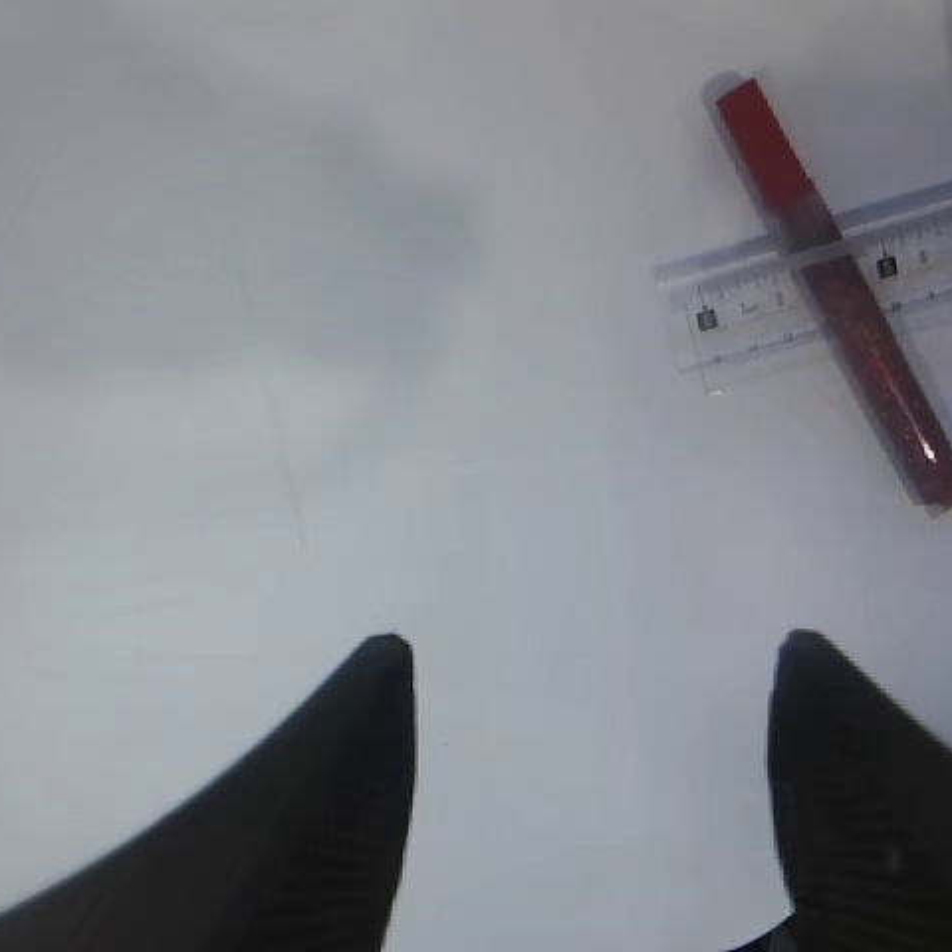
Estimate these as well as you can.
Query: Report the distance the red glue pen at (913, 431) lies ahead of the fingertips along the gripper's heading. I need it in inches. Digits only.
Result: 5.8
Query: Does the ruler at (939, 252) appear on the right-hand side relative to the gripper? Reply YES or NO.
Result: YES
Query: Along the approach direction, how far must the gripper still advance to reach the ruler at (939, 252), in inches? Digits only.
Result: 6.6
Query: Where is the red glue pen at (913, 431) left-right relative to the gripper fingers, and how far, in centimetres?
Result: right 8.8
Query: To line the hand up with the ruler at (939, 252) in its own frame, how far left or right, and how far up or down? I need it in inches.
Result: right 3.8 and up 1.0
